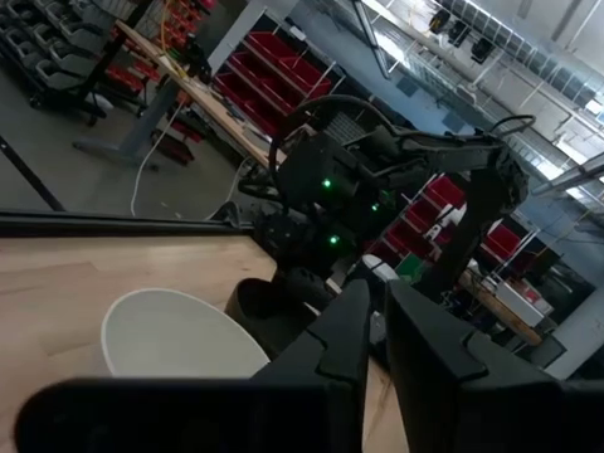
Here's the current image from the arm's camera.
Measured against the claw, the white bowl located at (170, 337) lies left.
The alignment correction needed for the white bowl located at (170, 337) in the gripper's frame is 15.4 cm left and 14.4 cm down.
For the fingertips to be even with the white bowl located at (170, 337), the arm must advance 19.0 cm.
